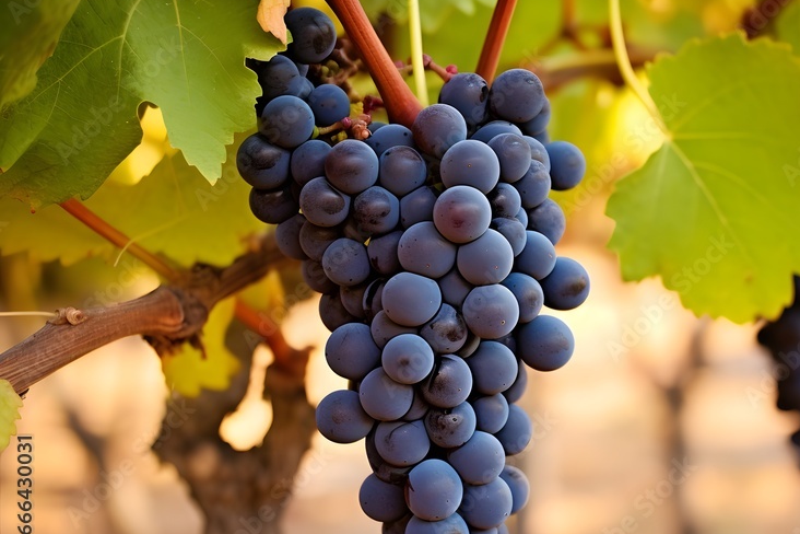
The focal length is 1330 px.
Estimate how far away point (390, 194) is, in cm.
34.2
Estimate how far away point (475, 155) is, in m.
0.333
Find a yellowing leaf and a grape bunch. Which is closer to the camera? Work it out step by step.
Yellowing leaf: pixel (731, 181), depth ≈ 44.3 cm
Grape bunch: pixel (425, 293), depth ≈ 33.3 cm
Compare the depths: 33.3 < 44.3
Answer: grape bunch
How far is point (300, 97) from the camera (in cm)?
35.4
